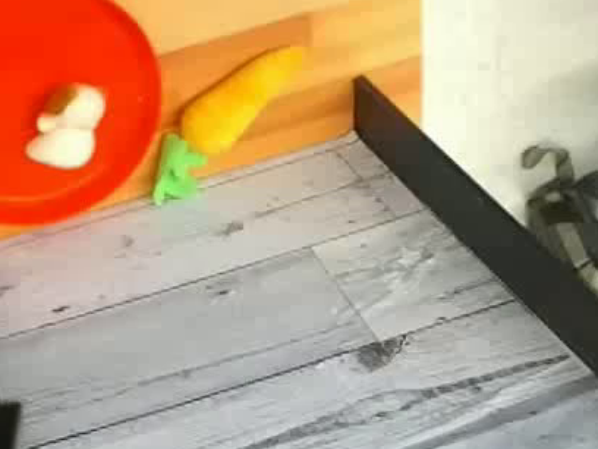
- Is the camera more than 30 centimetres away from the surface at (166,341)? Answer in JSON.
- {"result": true}
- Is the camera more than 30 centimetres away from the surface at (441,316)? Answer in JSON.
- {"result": true}
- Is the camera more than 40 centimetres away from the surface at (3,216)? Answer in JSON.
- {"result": true}
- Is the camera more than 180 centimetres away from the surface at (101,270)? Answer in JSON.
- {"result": false}
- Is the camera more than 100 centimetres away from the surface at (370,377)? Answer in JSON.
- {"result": false}
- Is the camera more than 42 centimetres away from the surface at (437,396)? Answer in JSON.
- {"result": true}
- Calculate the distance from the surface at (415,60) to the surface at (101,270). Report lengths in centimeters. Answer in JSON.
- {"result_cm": 29.5}
